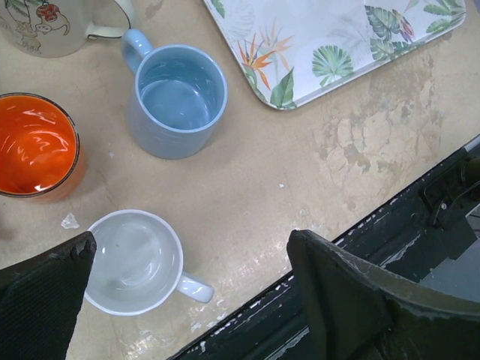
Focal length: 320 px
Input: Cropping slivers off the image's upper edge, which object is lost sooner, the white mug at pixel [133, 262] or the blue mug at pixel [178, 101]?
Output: The blue mug
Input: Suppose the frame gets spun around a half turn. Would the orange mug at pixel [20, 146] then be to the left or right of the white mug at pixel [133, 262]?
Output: Right
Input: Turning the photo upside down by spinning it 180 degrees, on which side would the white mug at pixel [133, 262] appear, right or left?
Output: Right
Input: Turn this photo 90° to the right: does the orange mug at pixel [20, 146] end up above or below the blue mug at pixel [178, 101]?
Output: Above
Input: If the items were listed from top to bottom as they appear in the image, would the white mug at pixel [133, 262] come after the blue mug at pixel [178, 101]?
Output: Yes
